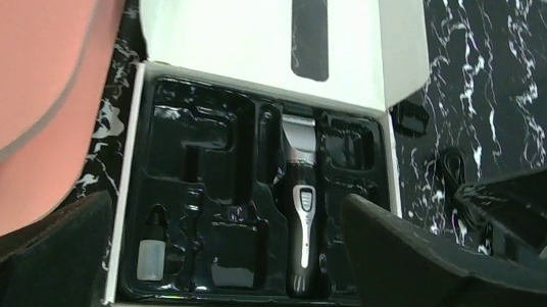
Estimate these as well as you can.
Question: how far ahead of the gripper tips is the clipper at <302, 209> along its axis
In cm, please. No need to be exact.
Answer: Along the gripper's pointing direction, the clipper at <302, 209> lies ahead of the fingertips by 12 cm.

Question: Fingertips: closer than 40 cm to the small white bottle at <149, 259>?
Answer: Yes.

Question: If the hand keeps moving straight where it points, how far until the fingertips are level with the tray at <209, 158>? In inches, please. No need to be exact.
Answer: Ignoring sideways offset, the tray at <209, 158> is ahead of the fingertips along the gripper's pointing direction by 7 in.

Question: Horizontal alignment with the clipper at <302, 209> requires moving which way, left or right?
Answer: Relative to the end effector, the clipper at <302, 209> falls on the right.

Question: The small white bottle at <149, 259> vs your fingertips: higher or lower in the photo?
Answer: In the photo, the small white bottle at <149, 259> appears lower than the fingertips.

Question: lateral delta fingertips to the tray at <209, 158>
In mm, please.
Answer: Lining my fingers up with the tray at <209, 158> takes a sideways move of 20 mm left.

